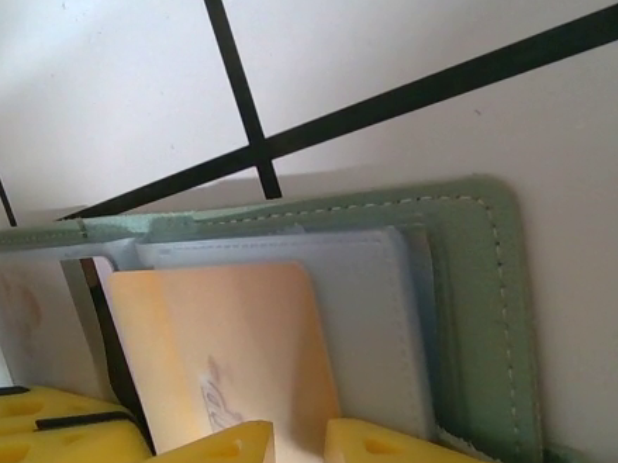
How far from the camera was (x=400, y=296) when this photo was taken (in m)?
0.08

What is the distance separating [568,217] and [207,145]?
65 millimetres

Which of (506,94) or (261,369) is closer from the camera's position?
(506,94)

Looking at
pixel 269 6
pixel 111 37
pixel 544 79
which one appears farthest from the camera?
pixel 111 37

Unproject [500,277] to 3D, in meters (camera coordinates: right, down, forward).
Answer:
(0.027, 0.007, 0.080)

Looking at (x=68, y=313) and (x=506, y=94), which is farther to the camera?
(x=68, y=313)

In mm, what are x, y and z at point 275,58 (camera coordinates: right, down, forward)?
(-6, -29, 93)

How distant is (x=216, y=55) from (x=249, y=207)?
1.11 inches

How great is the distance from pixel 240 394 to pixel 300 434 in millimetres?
14

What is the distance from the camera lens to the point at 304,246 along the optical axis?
8.9cm

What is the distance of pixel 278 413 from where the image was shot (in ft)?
0.33

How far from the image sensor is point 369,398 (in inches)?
3.48

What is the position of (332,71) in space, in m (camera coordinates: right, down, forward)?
(0.004, -0.025, 0.088)

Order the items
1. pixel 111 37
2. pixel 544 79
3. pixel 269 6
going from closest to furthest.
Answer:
1. pixel 544 79
2. pixel 269 6
3. pixel 111 37

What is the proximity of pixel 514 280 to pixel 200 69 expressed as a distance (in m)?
0.07

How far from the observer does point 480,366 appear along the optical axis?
8.3cm

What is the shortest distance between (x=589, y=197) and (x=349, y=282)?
0.04 meters

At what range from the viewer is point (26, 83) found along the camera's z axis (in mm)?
138

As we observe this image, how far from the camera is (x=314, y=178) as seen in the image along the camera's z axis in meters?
0.10

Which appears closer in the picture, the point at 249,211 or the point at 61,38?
the point at 249,211

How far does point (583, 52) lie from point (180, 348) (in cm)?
8.6

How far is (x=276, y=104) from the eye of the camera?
0.314 ft

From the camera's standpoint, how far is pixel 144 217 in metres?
0.12
